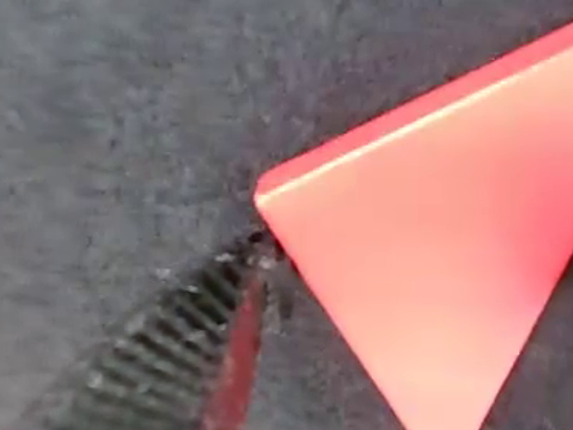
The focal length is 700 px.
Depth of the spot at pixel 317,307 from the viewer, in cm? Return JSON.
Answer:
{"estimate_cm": 12}
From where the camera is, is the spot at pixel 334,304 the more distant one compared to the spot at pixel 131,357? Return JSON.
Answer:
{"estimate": true}
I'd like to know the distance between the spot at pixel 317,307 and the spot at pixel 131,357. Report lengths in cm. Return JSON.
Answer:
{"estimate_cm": 4}
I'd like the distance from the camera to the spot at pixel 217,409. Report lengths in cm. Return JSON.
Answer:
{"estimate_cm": 9}
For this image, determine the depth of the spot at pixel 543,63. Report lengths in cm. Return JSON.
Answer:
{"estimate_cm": 9}
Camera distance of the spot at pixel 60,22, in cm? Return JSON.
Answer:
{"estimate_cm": 10}
